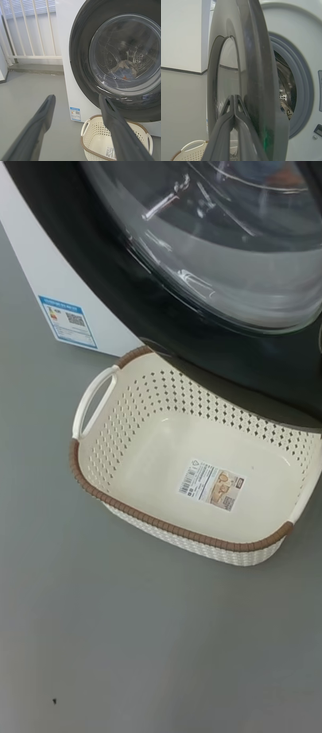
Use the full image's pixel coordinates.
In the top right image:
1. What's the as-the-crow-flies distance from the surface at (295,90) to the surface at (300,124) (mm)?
I'd say 72 millimeters.
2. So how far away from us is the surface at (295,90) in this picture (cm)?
Maybe 23.6 centimeters.
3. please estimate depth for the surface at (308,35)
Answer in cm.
The depth is 19.4 centimeters.
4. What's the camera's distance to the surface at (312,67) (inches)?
Close to 8.0 inches.
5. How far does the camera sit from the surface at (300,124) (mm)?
Its depth is about 236 millimeters.
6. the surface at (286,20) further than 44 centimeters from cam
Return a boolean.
false
